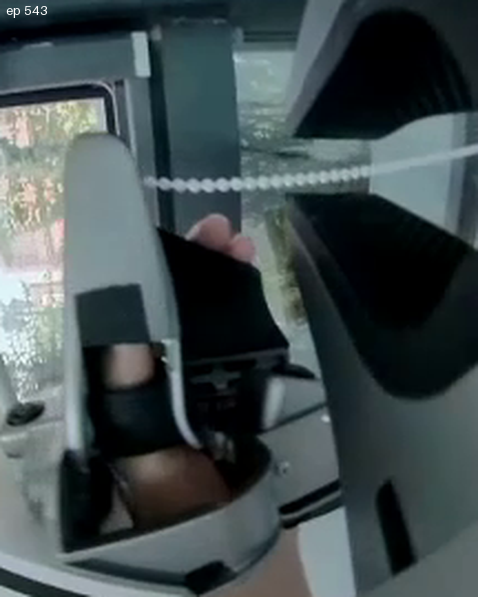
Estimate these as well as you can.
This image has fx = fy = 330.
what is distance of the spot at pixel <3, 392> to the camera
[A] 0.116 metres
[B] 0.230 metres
B
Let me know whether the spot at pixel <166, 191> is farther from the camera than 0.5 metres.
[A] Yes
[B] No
B
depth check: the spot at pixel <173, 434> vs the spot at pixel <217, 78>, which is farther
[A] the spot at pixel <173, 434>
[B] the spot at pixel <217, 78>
B
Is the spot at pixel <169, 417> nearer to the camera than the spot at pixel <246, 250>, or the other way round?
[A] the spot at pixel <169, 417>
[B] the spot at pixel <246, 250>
A
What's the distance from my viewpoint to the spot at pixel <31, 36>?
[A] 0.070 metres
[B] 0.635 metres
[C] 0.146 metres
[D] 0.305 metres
C
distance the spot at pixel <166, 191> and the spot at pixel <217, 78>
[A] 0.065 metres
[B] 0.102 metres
B
